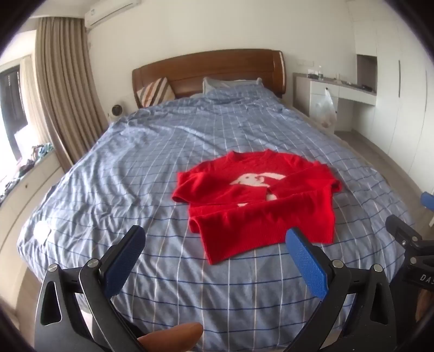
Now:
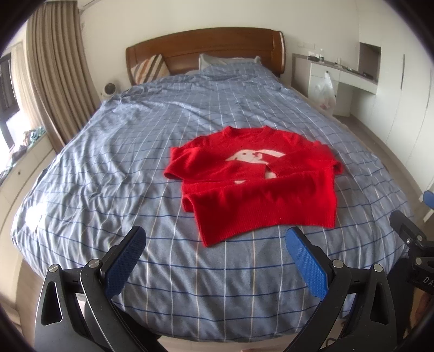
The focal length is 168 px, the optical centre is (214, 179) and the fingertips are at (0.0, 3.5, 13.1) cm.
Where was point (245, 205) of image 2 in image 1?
[248, 226]
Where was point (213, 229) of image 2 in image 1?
[217, 248]
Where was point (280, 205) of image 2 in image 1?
[280, 225]
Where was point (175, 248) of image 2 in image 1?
[182, 265]
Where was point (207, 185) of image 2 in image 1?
[212, 208]
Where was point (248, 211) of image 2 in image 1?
[250, 231]
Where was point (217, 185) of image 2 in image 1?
[222, 207]
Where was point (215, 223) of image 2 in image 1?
[219, 243]
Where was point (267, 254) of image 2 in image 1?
[268, 270]
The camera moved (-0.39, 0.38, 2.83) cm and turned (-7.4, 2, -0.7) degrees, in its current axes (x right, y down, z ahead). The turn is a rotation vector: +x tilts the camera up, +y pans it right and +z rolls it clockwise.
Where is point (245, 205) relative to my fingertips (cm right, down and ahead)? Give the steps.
Match in image 1: (248, 226)
Lens distortion: small
Without the rotation = (248, 226) rotated by (7.4, -2, 0.7) degrees = (241, 203)
Parallax in x = 241 - 245 = -4 px, too small to triangulate
Depth by eye ≈ 31.4 cm
Right of the camera ≈ 6.0 cm
Down from the camera ≈ 5.0 cm
Offset = (right, down, depth) - fingertips = (6.0, 5.0, 31.4) - (0.0, 3.5, 13.1) = (6.0, 1.5, 18.3) cm
Would closing now pinch that exact spot? no
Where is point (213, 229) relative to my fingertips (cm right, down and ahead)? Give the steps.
Match in image 1: (217, 248)
Lens distortion: small
Without the rotation = (217, 248) rotated by (7.4, -2, 0.7) degrees = (210, 224)
Parallax in y = 224 - 229 = -5 px, too small to triangulate
Depth by eye ≈ 28.4 cm
Right of the camera ≈ -0.2 cm
Down from the camera ≈ 8.7 cm
Offset = (right, down, depth) - fingertips = (-0.2, 8.7, 28.4) - (0.0, 3.5, 13.1) = (-0.2, 5.2, 15.3) cm
Would closing now pinch that exact spot? no
